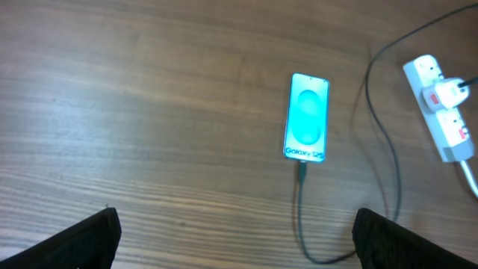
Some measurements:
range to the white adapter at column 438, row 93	41.6 cm.
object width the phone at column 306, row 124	6.9 cm.
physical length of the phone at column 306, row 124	14.4 cm.
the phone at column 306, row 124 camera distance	39.8 cm.
